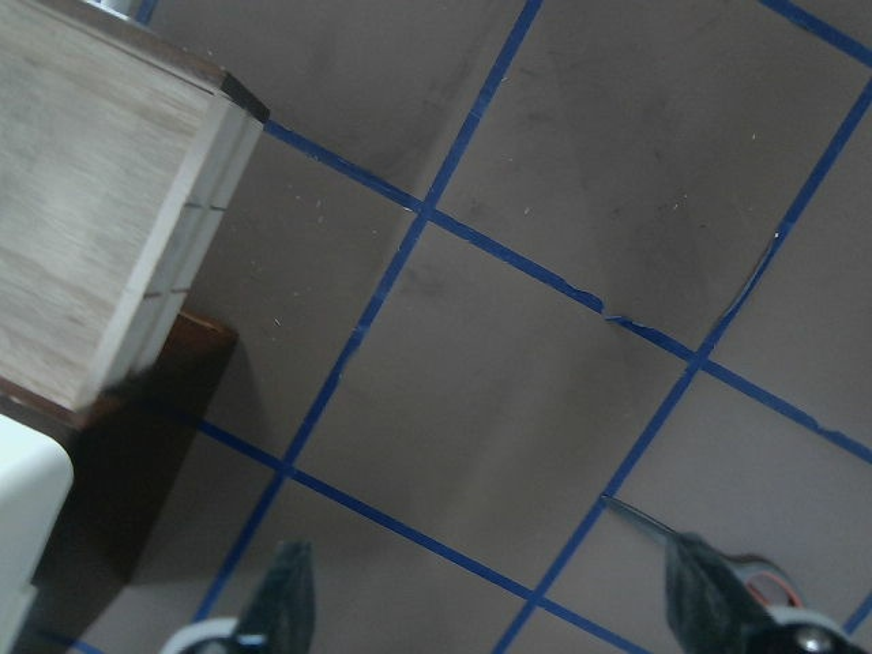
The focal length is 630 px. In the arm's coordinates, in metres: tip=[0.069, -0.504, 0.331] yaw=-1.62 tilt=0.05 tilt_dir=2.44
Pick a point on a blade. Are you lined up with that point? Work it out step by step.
Blade: at (656, 530)
Spot straight below the gripper: (469, 343)
Offset right in the picture ≈ 0.149 m
Offset up in the picture ≈ -0.157 m
Picture right, in the arm's axes = (cos(yaw), sin(yaw)) = (cos(-1.62), sin(-1.62)) = (-0.049, -0.999)
Picture up, in the arm's axes = (-sin(yaw), cos(yaw)) = (0.999, -0.049)
Move = offset right × picture right + offset up × picture up = 0.149 × (-0.049, -0.999) + (-0.157) × (0.999, -0.049) = (-0.164, -0.141) m
Goal = tip + move = (0.069, -0.504) + (-0.164, -0.141) = (-0.095, -0.645) m
Distance to move = √((-0.164)² + (-0.141)²) = 0.216 m
Lined up (within 0.02 m)? 0.216 ≥ 0.02, so no
